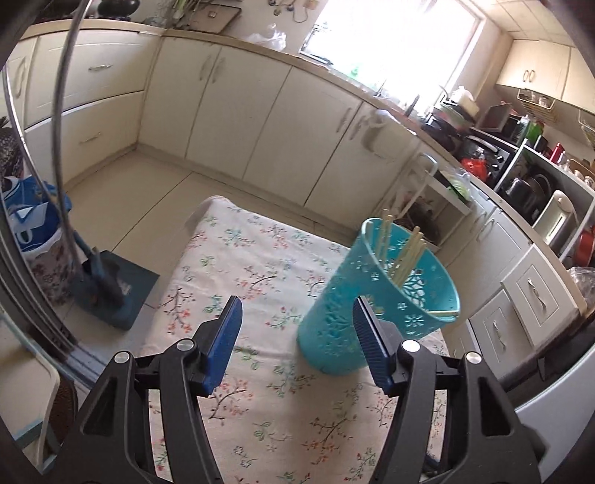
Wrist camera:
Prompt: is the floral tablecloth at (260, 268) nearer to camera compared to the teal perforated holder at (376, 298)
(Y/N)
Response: N

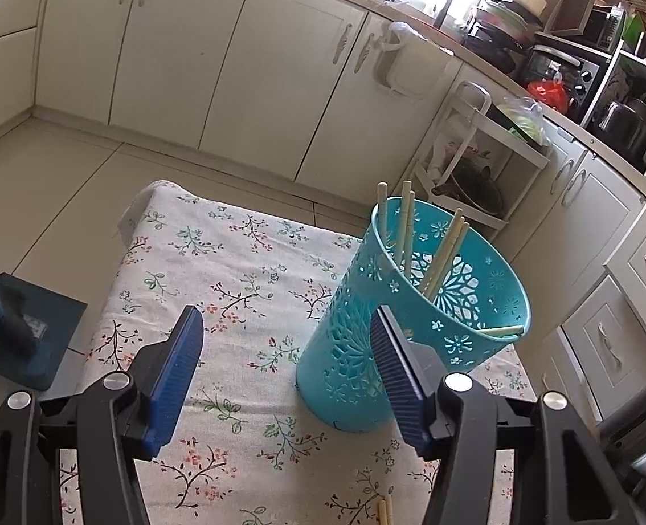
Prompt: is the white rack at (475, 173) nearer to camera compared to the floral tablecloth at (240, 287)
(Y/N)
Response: N

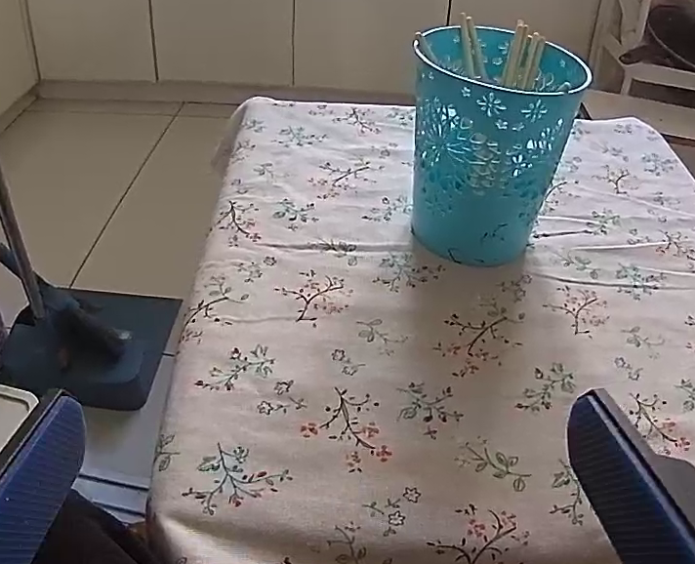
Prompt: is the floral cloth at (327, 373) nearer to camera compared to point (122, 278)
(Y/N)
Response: Y

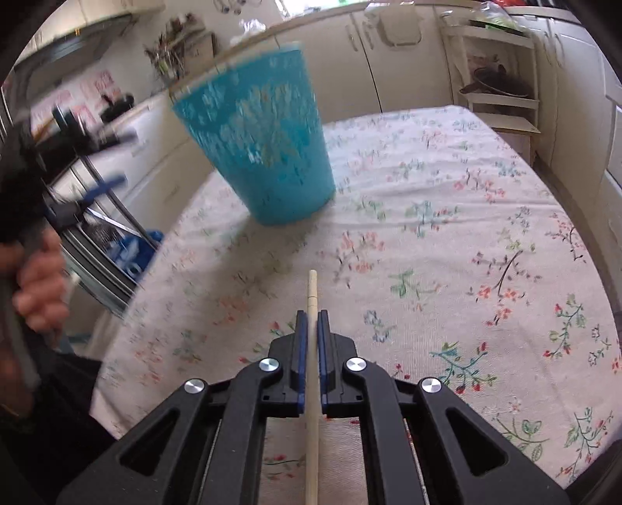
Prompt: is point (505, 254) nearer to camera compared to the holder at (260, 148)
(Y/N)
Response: Y

